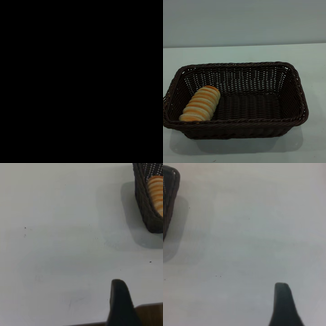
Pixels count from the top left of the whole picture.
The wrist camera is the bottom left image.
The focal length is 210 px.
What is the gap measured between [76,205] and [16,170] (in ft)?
0.67

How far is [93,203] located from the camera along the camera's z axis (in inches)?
21.04

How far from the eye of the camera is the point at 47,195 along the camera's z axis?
1.784ft

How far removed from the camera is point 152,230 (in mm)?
478

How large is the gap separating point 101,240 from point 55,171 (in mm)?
247

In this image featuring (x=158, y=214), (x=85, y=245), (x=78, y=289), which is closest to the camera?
(x=158, y=214)

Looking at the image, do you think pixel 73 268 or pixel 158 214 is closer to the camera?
pixel 158 214

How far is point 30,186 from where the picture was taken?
21.91 inches

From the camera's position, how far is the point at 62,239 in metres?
0.49

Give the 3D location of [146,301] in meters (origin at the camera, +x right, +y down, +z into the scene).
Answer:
(0.131, 0.115, 0.424)

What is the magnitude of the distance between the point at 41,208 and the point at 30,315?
25.7 centimetres

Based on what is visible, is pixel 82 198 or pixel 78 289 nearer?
pixel 78 289

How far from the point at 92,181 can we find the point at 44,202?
14.3 centimetres

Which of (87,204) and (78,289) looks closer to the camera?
(78,289)

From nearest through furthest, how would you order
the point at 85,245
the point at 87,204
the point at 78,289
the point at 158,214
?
the point at 158,214
the point at 78,289
the point at 85,245
the point at 87,204

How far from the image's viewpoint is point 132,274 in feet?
1.48

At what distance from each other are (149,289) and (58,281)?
0.19m

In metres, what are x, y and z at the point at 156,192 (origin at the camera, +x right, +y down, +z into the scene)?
(0.168, -0.117, 0.474)

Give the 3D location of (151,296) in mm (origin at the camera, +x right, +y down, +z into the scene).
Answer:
(142, 107, 429)

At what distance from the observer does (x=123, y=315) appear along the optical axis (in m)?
0.09

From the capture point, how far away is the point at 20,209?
522mm

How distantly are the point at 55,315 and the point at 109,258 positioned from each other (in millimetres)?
168

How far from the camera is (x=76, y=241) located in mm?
484
